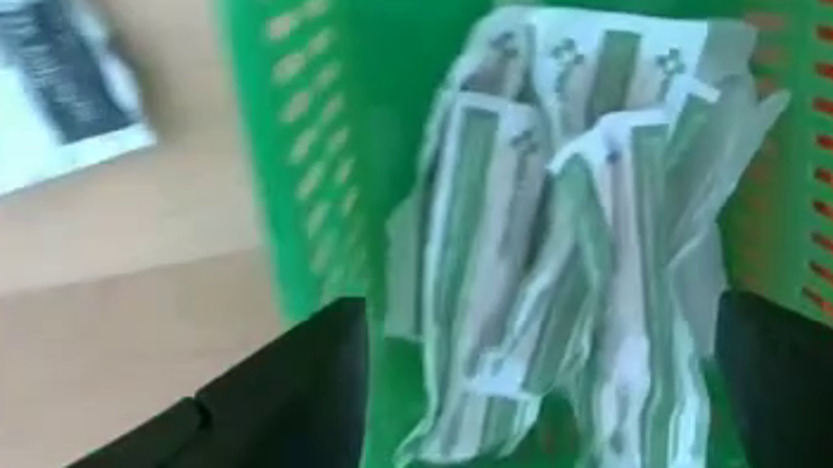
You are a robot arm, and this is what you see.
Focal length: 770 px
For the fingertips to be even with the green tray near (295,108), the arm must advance 31 millimetres.
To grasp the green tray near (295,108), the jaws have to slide left.
